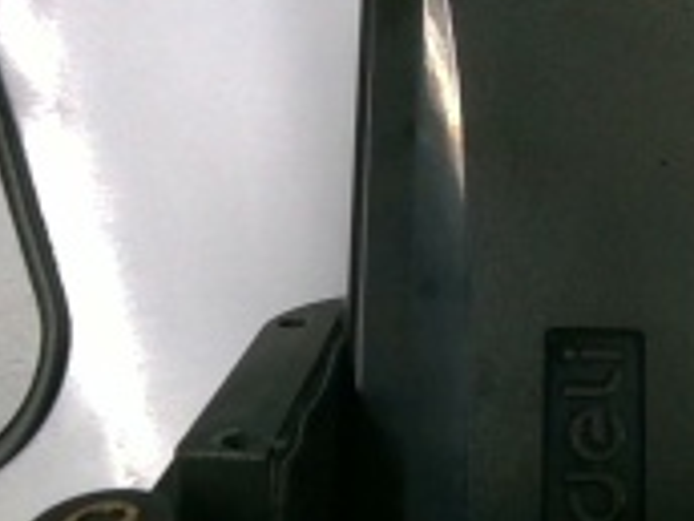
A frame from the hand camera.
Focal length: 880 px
[request] I want to know how far the spot at pixel x=86, y=272 is from the camera.
[reply] Roughly 12.3 cm.
[request] depth from camera for the box at x=595, y=220
[reply] Roughly 7.7 cm.
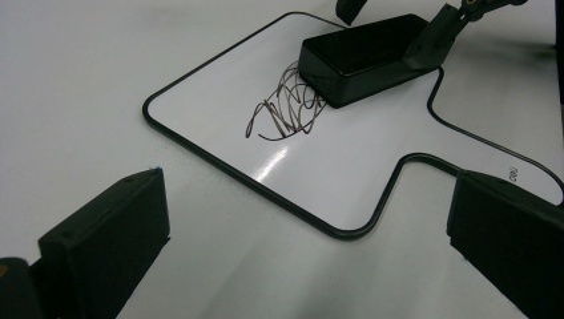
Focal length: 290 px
[request] I want to know how far the scribble at x=286, y=110 is from the camera.
[reply] Roughly 20.2 cm.
[request] depth from camera for the spot at pixel x=471, y=114
[reply] Roughly 22.1 cm.
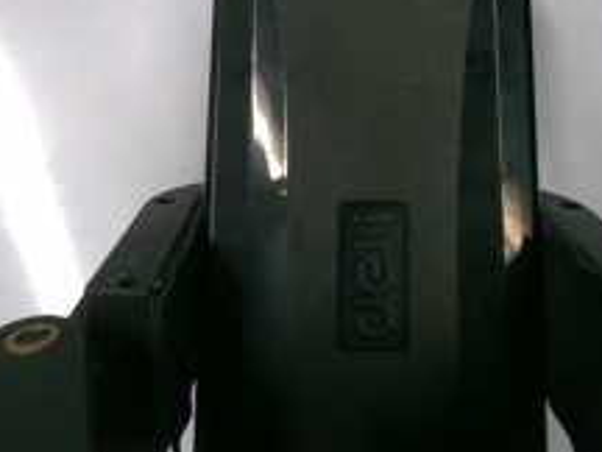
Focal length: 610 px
[request] I want to know how far the black box at x=369, y=171 is from the camera.
[reply] Roughly 7.8 cm.
[request] depth from camera for the spot at pixel x=12, y=62
[reply] Roughly 12.1 cm.
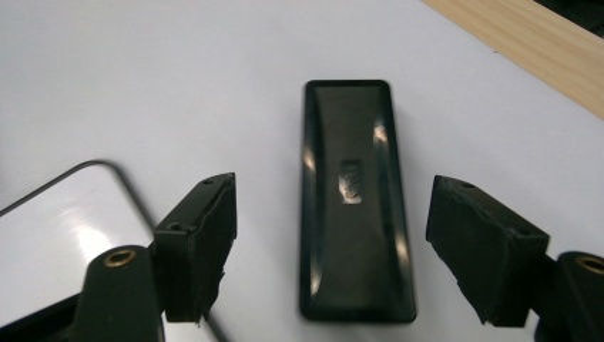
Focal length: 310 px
[request] I want to know how far the wooden strip at x=526, y=43 is from the camera.
[reply] Roughly 21.7 cm.
[request] depth from camera for the spot at pixel x=80, y=203
[reply] Roughly 17.7 cm.
